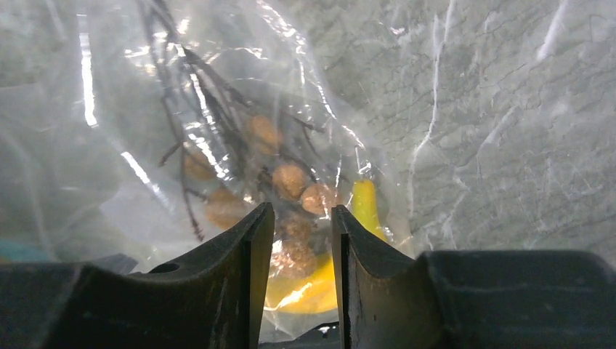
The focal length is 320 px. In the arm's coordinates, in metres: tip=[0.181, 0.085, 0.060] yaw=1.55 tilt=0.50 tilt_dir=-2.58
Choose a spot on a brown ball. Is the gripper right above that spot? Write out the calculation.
Brown ball: at (319, 196)
Spot straight below the gripper: (328, 168)
Error right in the image ~ -0.004 m
Error up in the image ~ -0.017 m
Image right, in the arm's axes = (cos(yaw), sin(yaw)) = (cos(1.55), sin(1.55)) = (0.021, 1.000)
Image up, in the arm's axes = (-sin(yaw), cos(yaw)) = (-1.000, 0.021)
Move = error right * image right + error up * image up = -0.004 * (0.021, 1.000) + (-0.017) * (-1.000, 0.021) = (0.017, -0.004) m
Goal = tip + move = (0.181, 0.085) + (0.017, -0.004) = (0.198, 0.081) m
Length of the move = sqrt(0.017**2 + (-0.004)**2) = 0.017 m
Lined up (within 0.02 m)? 0.017 < 0.02, so yes
